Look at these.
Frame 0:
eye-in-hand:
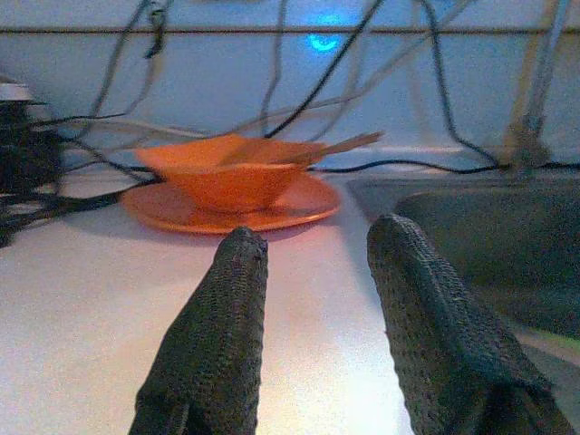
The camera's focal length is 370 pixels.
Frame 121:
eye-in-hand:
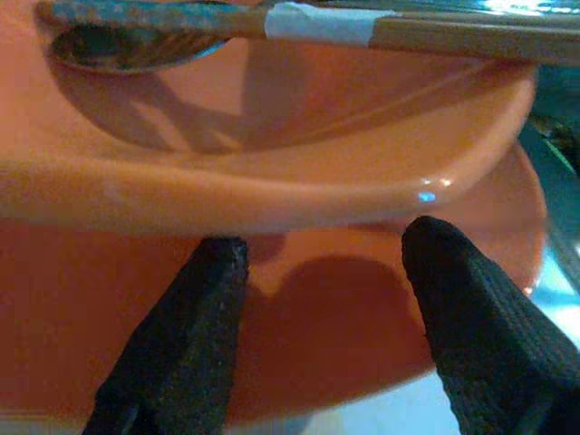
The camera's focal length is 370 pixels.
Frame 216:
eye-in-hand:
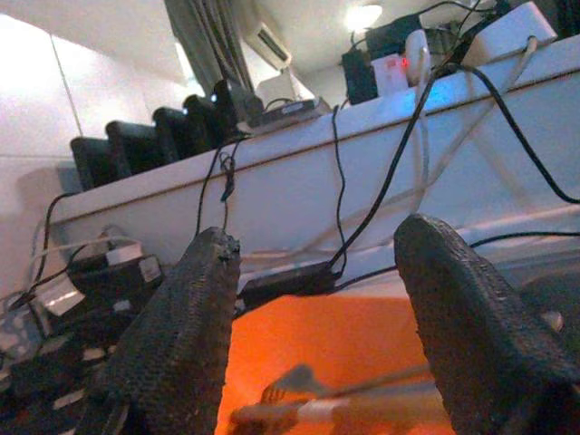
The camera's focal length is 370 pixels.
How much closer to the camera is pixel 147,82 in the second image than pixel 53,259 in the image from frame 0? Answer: 162 mm
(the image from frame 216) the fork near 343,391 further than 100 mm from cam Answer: Yes
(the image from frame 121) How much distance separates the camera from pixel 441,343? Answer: Approx. 76 mm
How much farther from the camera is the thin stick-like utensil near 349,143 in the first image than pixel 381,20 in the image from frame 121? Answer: 236 mm
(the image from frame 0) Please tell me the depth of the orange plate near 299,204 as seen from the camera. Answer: Approx. 407 mm
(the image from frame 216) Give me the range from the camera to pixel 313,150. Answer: Approx. 520 mm
